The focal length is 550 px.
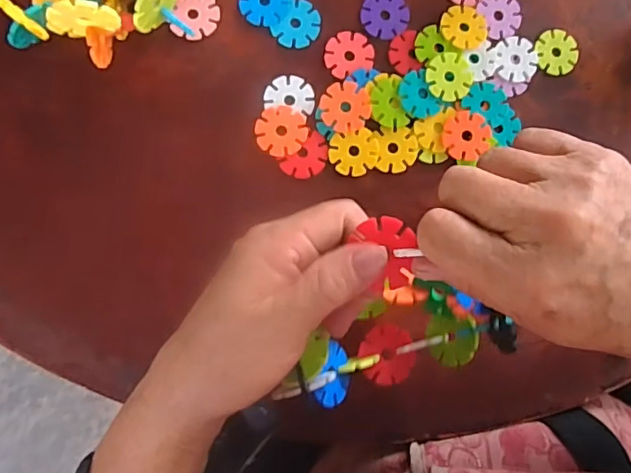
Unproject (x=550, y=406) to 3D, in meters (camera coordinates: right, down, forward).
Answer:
(0.153, 0.107, 0.352)

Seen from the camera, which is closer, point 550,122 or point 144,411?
point 144,411

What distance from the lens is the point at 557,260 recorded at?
0.18m

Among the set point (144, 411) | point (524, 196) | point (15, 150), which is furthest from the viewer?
point (15, 150)

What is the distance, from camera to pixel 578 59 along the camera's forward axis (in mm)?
346

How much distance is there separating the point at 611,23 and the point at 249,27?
0.25 metres

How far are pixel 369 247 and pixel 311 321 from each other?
1.50 inches

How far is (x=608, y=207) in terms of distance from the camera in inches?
7.27

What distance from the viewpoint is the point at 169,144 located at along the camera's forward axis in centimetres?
34.7

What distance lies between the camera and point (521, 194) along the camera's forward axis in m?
0.19

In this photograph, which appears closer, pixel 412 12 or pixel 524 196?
pixel 524 196

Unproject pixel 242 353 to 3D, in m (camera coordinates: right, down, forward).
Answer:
(-0.027, 0.045, 0.233)

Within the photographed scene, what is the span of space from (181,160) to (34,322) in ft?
0.41

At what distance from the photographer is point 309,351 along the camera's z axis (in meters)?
0.27

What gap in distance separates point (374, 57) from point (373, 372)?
0.20 meters

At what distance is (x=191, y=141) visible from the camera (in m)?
0.35

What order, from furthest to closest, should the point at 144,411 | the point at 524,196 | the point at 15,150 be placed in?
the point at 15,150 > the point at 144,411 > the point at 524,196

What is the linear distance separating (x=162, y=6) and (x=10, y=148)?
129mm

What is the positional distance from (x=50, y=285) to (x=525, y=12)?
1.132ft

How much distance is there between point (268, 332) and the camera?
0.23 metres

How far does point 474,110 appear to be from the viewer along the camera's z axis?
341 millimetres

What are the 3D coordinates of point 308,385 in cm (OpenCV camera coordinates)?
(-0.1, 6.8, 27.1)
